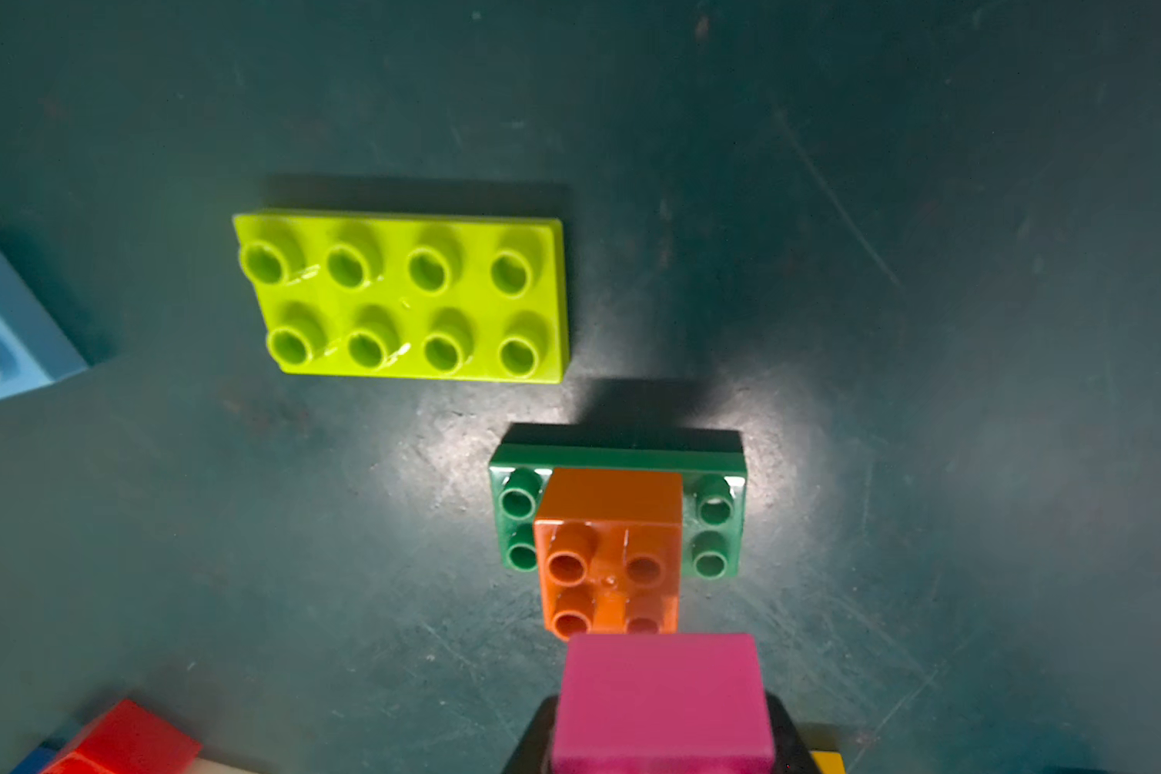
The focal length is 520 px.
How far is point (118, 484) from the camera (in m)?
0.149
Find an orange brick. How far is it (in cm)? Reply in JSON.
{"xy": [607, 524], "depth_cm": 11.2}
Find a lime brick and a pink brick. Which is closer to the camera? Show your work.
Lime brick: at (391, 296), depth ~ 11.0 cm
Pink brick: at (663, 739), depth ~ 7.3 cm
Compare the depths: 7.3 < 11.0
Closer to the camera: pink brick
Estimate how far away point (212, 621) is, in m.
0.172
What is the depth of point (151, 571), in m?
0.164
